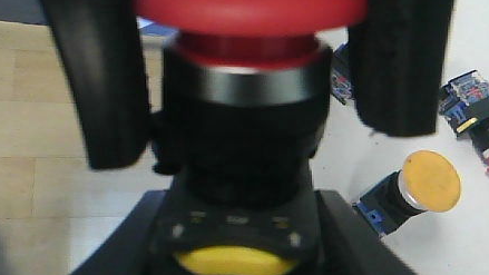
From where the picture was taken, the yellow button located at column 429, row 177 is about 343 mm away.
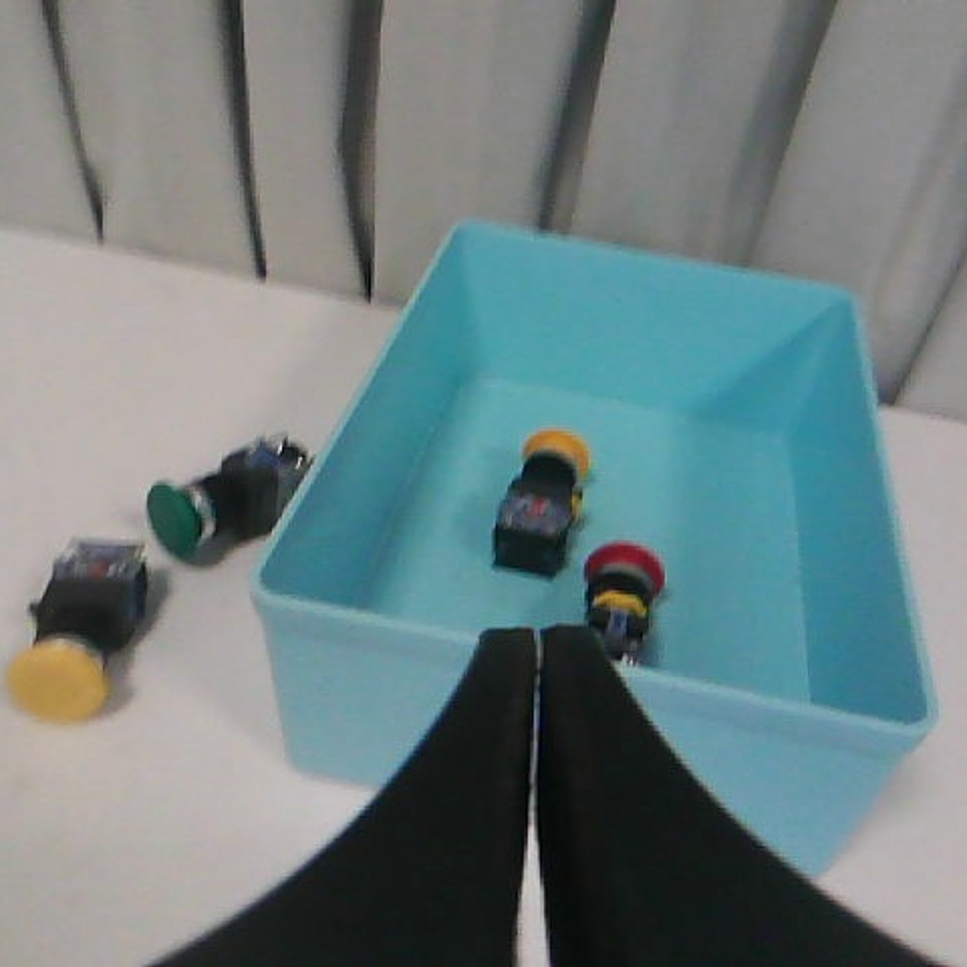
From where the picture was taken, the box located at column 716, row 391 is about 611 mm away.
